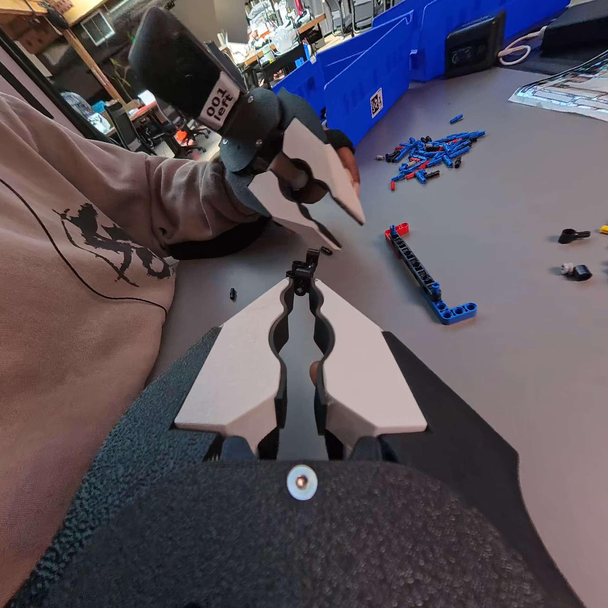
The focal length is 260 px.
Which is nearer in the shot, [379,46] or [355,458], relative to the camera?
[355,458]

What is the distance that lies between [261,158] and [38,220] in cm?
23.0

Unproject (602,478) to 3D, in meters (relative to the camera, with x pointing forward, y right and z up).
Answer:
(0.113, 0.132, -0.077)

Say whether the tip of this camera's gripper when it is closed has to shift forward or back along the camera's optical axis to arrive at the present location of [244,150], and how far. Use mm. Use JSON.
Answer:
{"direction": "forward", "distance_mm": 71}

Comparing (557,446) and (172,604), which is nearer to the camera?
(172,604)

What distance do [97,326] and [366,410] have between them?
285mm

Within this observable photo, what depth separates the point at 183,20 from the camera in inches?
185.10

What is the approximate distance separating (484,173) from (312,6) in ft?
23.502

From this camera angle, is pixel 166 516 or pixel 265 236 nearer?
pixel 166 516

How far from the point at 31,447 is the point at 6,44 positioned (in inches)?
30.93

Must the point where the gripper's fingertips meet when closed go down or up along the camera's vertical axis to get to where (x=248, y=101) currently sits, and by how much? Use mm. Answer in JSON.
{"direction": "up", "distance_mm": 163}

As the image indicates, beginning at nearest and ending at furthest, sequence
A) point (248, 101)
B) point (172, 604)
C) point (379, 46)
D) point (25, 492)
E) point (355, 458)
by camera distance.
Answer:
1. point (172, 604)
2. point (355, 458)
3. point (25, 492)
4. point (248, 101)
5. point (379, 46)

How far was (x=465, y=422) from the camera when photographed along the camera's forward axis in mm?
64

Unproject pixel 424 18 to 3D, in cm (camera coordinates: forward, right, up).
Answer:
(41.4, 19.5, 46.3)

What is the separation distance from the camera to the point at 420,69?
1.571 ft

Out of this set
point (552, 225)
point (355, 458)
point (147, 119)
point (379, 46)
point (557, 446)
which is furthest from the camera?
point (147, 119)

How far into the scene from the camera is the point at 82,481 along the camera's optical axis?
191mm

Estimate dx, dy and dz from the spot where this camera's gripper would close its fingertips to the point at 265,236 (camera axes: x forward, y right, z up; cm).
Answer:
(20.9, -5.4, 8.1)

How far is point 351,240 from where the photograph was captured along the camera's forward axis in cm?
28.2

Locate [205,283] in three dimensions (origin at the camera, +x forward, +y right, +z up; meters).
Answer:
(0.345, -0.132, 0.028)

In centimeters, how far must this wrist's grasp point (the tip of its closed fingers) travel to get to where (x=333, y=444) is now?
10.5

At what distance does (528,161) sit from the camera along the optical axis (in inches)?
9.91

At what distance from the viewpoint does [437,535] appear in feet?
0.141

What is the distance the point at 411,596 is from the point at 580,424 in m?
0.150

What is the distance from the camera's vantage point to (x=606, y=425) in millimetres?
122

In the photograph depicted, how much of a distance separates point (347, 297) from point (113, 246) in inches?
11.45

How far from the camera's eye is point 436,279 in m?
0.209
